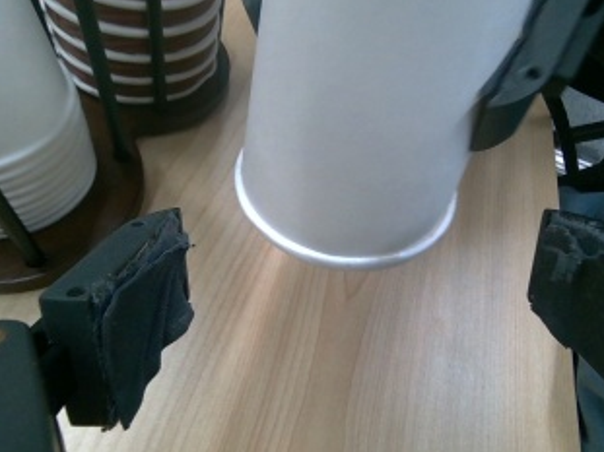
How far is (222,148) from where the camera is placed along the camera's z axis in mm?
244

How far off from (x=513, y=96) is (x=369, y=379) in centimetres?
13.9

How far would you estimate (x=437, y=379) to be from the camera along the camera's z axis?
7.79 inches

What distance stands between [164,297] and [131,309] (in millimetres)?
10

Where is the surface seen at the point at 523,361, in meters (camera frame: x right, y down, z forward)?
(0.114, 0.070, 0.212)

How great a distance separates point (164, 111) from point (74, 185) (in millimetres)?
69

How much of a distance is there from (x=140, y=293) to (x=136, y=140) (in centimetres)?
18.4

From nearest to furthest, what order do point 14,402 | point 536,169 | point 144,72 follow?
point 14,402 < point 144,72 < point 536,169

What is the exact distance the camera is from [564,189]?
30.6 cm

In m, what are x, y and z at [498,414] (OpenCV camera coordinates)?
(0.093, 0.089, 0.195)

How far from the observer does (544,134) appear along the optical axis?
316 mm

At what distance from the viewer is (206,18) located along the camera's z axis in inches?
8.36

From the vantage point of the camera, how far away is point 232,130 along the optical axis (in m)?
0.252

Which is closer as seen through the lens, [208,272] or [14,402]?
[14,402]

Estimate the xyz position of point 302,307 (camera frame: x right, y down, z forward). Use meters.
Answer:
(0.000, 0.039, 0.203)

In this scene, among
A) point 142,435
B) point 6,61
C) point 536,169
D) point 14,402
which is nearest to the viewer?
point 14,402

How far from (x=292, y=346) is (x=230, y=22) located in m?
0.237

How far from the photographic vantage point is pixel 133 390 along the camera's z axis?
0.071 metres

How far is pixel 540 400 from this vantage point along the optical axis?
0.203m

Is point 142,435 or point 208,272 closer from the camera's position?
point 142,435

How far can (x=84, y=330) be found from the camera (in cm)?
6.1

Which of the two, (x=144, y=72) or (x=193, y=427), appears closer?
(x=193, y=427)

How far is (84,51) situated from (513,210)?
0.260m
